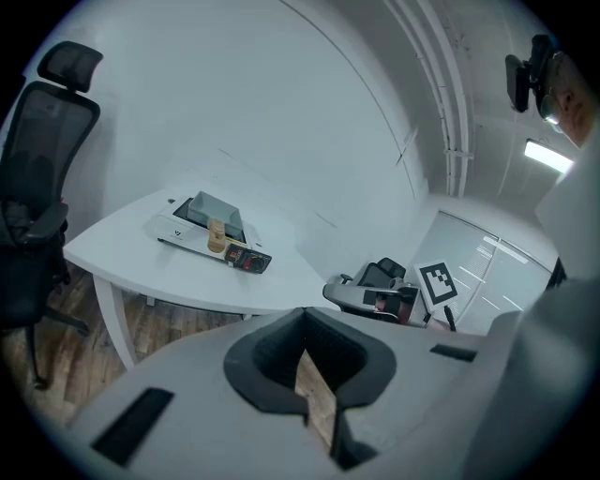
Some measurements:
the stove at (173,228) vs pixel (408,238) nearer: The stove at (173,228)
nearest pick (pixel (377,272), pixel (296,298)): Pixel (296,298)
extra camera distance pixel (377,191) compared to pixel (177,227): 0.947 m
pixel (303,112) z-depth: 0.690 m
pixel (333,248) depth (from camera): 1.265 m
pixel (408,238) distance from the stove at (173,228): 2.640 m
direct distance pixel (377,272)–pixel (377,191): 0.938 m
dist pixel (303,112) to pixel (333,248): 1.068 m
